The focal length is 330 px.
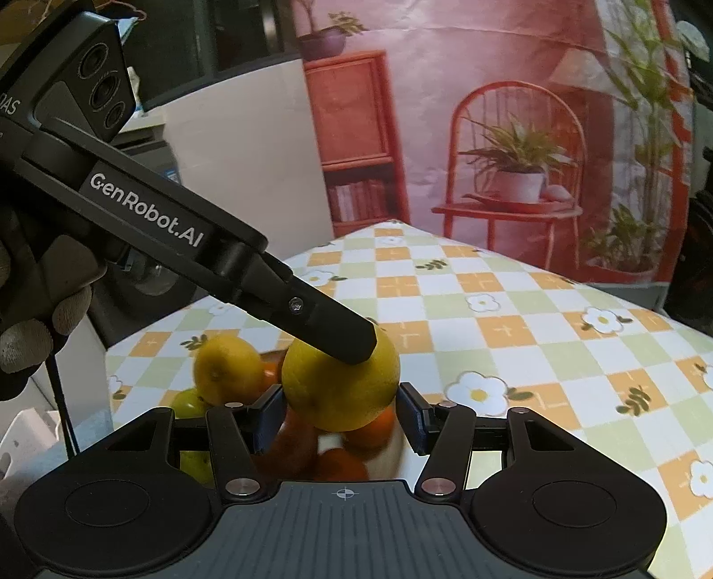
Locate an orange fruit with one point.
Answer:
[374,428]

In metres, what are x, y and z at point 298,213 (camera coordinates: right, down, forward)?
(-0.160, -0.363, 1.191)

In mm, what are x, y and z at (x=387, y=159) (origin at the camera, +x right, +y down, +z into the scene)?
(114, -380, 767)

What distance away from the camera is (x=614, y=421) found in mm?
194

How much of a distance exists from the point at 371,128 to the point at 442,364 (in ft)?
2.169

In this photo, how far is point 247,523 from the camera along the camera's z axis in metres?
0.048

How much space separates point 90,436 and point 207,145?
114.3cm

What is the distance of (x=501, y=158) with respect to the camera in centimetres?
71.7

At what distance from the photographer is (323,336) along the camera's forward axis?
0.099 m

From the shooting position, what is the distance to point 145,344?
0.400 meters

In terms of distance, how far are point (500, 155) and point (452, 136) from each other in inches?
5.30

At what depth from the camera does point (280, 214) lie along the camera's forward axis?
47.35 inches

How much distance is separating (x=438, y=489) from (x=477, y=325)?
0.308 m

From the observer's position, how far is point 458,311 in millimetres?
364

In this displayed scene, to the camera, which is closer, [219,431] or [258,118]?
[219,431]

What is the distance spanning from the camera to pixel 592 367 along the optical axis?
9.78 inches

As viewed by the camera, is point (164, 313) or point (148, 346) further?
point (164, 313)

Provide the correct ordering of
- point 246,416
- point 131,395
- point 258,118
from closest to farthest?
point 246,416 < point 131,395 < point 258,118

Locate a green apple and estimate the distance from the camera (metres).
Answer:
(190, 405), 0.228 metres
